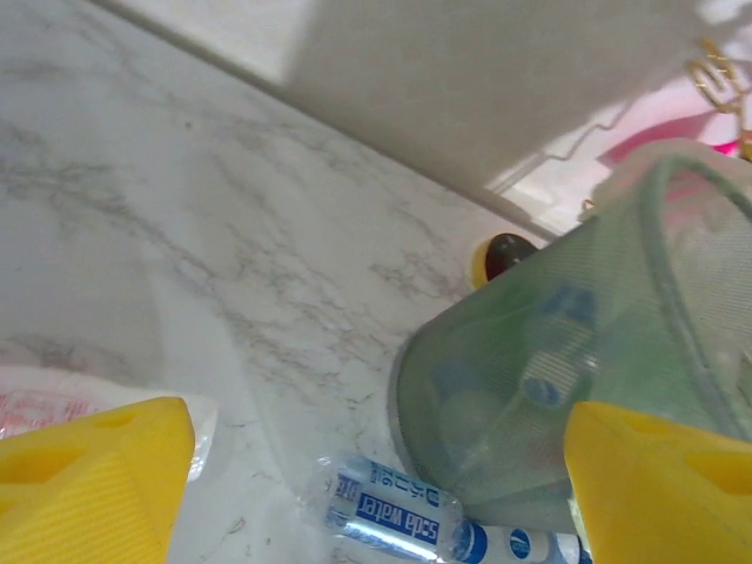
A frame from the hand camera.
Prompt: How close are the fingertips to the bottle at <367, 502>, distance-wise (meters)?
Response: 0.273

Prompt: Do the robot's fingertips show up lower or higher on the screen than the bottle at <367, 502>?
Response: higher

